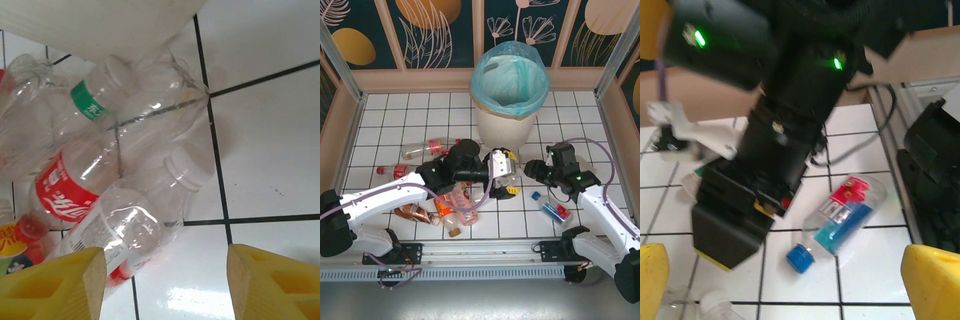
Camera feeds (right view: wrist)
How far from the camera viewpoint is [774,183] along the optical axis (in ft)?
0.645

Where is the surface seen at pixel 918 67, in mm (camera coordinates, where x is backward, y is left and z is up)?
(-585, -256, 200)

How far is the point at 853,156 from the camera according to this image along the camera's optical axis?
1.561 feet

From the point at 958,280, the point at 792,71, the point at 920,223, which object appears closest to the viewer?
the point at 958,280

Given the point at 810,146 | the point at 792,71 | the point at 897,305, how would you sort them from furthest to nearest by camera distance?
the point at 897,305
the point at 810,146
the point at 792,71

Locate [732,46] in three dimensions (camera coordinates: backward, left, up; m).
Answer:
(-0.138, 0.036, 0.061)

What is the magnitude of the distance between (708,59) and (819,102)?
76 mm

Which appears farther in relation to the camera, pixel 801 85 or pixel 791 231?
pixel 791 231

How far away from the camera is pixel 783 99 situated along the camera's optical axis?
177mm

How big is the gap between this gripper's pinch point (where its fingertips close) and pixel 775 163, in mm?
103

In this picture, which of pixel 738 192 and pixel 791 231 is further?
pixel 791 231

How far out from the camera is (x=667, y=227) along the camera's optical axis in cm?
41.6

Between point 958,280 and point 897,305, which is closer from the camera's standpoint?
point 958,280

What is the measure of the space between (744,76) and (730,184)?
2.79 inches

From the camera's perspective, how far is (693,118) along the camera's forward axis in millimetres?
681

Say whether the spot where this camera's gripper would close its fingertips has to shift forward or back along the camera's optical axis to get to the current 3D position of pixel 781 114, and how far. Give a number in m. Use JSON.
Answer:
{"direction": "forward", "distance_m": 0.087}

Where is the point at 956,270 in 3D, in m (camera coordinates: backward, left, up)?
(-0.073, -0.042, -0.030)

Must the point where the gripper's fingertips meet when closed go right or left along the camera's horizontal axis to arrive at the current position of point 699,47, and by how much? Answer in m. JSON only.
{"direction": "left", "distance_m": 0.046}

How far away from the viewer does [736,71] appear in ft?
0.484

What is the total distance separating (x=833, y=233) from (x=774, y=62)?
9.56 inches

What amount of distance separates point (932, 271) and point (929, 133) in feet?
0.843

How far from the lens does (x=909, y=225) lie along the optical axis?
1.228 ft

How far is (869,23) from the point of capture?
0.143 m

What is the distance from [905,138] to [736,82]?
0.247 meters

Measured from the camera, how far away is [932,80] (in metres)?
0.595

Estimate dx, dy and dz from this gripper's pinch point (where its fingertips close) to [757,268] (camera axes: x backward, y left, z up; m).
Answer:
(-0.261, 0.052, -0.114)

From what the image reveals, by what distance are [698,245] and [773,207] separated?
7.1 cm
